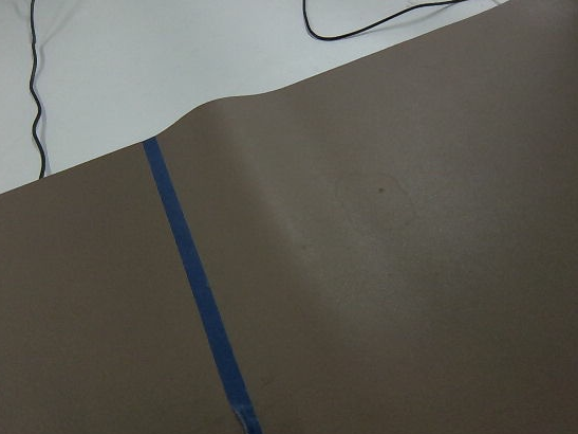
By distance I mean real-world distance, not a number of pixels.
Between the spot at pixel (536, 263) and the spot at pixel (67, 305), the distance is 25.9 centimetres.
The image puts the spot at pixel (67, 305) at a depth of 28.1 centimetres.
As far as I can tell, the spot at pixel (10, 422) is 24.6 centimetres from the camera.
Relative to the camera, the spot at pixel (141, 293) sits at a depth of 27.9 centimetres.
